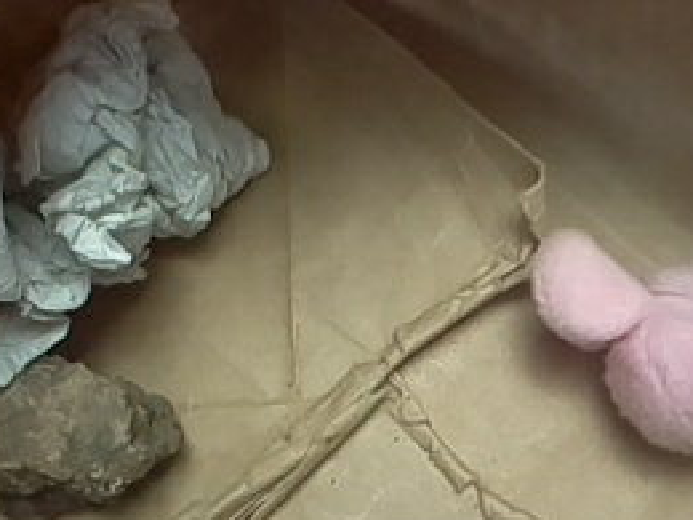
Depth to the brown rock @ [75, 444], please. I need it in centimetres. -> It's about 15.2 cm away.
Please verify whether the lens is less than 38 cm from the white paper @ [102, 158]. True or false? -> True
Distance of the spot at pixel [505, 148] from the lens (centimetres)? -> I'd estimate 19.3 cm.
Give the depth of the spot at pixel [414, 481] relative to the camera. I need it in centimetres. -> It's about 17.5 cm away.
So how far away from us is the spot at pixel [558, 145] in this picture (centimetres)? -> Around 19.3 cm.
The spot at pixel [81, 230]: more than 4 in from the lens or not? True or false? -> True
